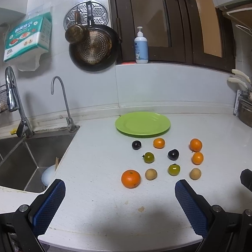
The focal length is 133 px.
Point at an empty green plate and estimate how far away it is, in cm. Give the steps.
Position in the image: (142, 123)
Opposite edges: (114, 124), (170, 124)
Apparent size = 170 - 114 = 56 px
Physical size ≈ 22.1 cm
Distance = focal length * physical size / apparent size = 133 * 22.1 / 56 = 52.5 cm
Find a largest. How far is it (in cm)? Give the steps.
Position in the image: (130, 178)
Opposite edges: (121, 179), (141, 179)
Apparent size = 141 - 121 = 20 px
Physical size ≈ 4.3 cm
Distance = focal length * physical size / apparent size = 133 * 4.3 / 20 = 28.6 cm
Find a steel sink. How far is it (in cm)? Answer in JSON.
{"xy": [13, 160], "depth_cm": 49.4}
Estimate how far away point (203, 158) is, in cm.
30.6
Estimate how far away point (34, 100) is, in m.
0.603
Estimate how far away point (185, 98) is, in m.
0.599
